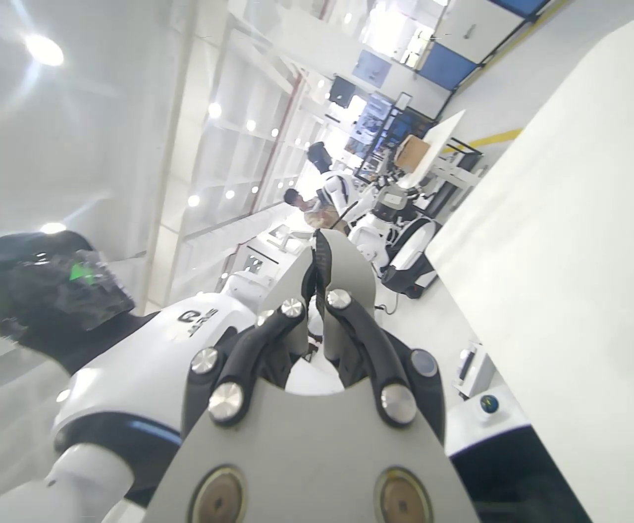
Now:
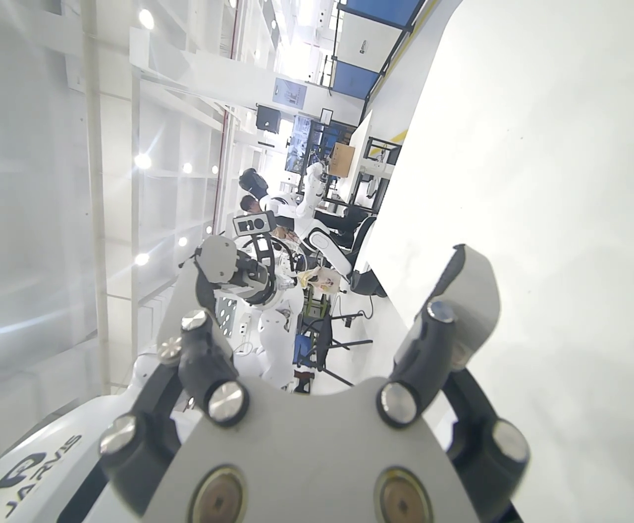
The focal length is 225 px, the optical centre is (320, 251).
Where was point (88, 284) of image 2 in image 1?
[148, 210]
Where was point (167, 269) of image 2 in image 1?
[210, 215]
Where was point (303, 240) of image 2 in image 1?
[349, 224]
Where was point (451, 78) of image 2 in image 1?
[583, 108]
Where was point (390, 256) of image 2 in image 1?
[459, 258]
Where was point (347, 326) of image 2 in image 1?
hidden
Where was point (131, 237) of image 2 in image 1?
[191, 179]
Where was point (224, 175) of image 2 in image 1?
[281, 139]
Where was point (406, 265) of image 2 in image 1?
[478, 269]
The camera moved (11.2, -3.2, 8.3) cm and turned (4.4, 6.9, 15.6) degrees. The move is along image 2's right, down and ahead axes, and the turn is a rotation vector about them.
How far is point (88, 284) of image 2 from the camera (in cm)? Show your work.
Same point in image 1: (148, 210)
Lens distortion: too large to triangulate
Depth: about 347.1 cm
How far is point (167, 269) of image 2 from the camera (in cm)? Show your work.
Same point in image 1: (210, 215)
Lens distortion: small
Corrected for the turn = (210, 215) rotated by (-4.4, -6.9, -15.6) degrees = (171, 267)
Parallax in x = 171 - 167 = 4 px, too small to triangulate
Depth: about 462.8 cm
